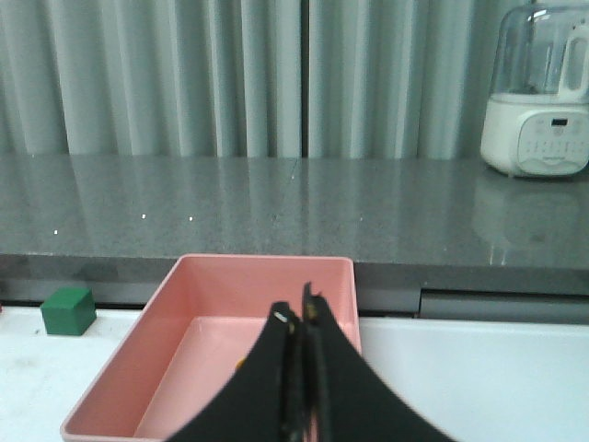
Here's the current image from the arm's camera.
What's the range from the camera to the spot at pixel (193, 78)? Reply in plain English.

Seen from the camera, the spot at pixel (193, 78) lies at a depth of 120.2 cm.

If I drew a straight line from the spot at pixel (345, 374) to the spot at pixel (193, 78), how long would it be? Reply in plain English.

Measured in 3D, the distance from the spot at pixel (345, 374) to the spot at pixel (193, 78) is 121.5 cm.

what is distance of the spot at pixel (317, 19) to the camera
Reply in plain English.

The distance from the camera to the spot at pixel (317, 19) is 111.1 cm.

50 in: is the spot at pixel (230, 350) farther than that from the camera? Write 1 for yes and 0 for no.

0

